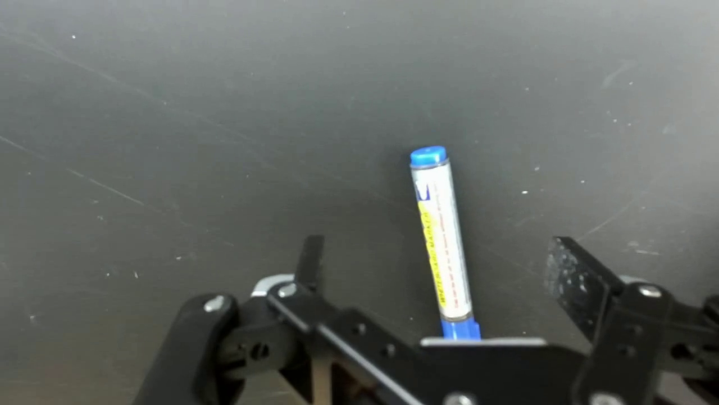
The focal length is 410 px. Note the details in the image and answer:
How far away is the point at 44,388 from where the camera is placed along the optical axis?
0.281m

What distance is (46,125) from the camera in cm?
22.1

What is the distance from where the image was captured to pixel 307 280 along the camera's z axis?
4.88 inches

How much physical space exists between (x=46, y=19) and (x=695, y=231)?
34.5 centimetres

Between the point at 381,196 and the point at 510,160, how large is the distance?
6.8cm

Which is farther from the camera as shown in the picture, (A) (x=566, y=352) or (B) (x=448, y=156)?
(B) (x=448, y=156)

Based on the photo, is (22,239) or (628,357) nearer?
(628,357)

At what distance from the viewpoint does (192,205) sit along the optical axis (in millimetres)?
229

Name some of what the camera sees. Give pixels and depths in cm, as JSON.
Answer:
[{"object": "blue whiteboard marker", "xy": [443, 242], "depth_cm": 20.7}]

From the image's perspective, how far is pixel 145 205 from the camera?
23.2 cm

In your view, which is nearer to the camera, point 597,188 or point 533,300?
point 597,188

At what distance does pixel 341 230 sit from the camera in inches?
8.96

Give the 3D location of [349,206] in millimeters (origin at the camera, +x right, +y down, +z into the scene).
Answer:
(-7, 1, 223)

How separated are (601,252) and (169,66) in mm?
243

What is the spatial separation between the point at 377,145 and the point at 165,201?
0.123 meters

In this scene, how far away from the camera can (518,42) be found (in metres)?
0.191

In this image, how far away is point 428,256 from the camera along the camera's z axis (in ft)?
0.709

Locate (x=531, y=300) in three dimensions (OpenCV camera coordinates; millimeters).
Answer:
(96, 54, 232)
